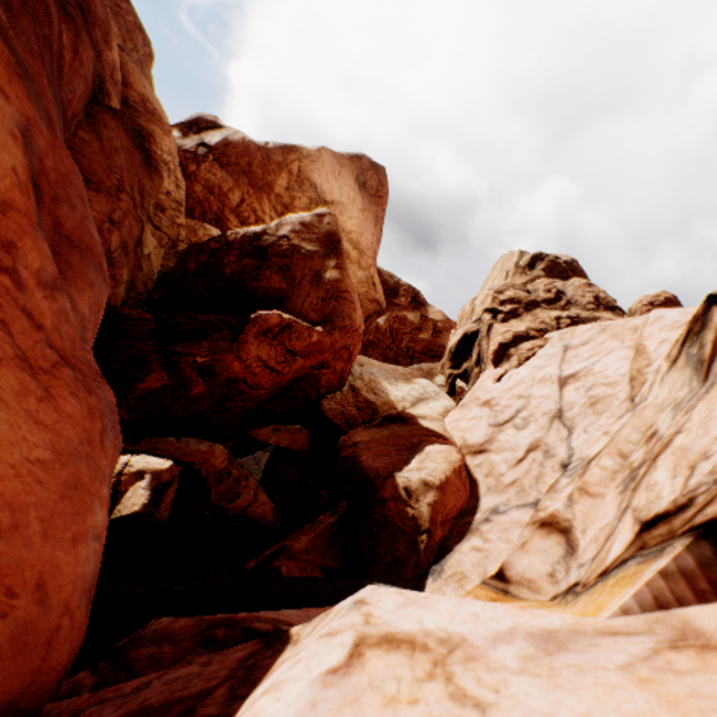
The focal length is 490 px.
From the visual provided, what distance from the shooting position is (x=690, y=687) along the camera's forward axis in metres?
3.29

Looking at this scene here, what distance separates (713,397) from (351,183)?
129 feet

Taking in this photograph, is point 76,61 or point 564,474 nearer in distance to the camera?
point 564,474

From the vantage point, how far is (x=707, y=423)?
5530 millimetres

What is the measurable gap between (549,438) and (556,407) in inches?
64.7

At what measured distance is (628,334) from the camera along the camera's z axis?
67.9 feet

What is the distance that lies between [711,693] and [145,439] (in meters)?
24.1

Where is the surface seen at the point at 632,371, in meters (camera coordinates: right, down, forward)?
(9.97, 0.49, 17.06)

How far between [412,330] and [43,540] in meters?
37.3

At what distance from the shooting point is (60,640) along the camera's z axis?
7340mm

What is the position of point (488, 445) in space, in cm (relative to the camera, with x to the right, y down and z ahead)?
(611, 411, 2211)

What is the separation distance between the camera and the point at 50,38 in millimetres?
11936

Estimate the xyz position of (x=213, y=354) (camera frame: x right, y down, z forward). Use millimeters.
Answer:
(-6209, -93, 21528)

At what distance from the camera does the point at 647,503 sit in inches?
222

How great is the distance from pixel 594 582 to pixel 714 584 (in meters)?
1.75

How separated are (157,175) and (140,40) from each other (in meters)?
14.0

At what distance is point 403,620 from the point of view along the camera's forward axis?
4.86 m

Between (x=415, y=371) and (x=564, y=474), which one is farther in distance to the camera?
(x=415, y=371)

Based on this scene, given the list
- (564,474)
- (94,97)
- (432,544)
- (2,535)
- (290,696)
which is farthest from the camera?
(94,97)

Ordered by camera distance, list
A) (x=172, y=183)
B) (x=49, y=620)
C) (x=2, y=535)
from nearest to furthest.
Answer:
(x=2, y=535) < (x=49, y=620) < (x=172, y=183)

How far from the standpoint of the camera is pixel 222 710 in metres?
5.00

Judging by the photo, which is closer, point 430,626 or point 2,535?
point 430,626

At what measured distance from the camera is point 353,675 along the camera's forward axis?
4282 mm
